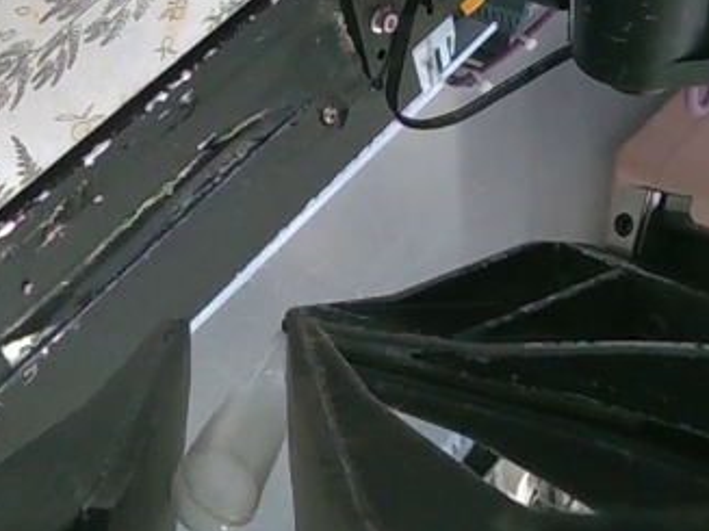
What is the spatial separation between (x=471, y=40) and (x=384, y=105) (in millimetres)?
78

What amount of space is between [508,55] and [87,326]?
0.316 m

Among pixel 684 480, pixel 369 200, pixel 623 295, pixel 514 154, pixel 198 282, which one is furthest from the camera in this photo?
pixel 514 154

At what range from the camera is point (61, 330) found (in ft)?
1.319

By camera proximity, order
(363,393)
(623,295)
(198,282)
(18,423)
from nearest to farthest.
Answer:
(363,393)
(623,295)
(18,423)
(198,282)

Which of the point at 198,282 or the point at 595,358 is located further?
the point at 198,282

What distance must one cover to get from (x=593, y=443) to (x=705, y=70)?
28.6 cm

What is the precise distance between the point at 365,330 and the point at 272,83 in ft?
0.837

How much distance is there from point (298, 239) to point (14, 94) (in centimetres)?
20.2

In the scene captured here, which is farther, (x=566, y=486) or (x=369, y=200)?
(x=369, y=200)

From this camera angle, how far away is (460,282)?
23.0cm

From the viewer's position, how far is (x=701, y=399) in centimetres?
18.7

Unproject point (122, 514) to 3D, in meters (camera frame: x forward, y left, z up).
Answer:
(0.072, 0.018, -0.019)

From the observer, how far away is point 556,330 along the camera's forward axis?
218 mm

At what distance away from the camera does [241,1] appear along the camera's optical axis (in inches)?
15.72

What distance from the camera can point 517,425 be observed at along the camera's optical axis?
0.196 m

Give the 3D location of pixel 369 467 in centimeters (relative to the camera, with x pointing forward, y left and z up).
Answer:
(8.5, -0.1, -1.8)

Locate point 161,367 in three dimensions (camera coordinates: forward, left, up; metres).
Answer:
(0.112, 0.023, -0.012)

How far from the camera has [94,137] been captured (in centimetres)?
37.5

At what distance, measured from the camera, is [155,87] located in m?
0.387

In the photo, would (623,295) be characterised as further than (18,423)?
No

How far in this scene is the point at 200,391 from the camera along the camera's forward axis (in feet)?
1.628

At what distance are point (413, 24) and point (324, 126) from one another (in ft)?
0.233
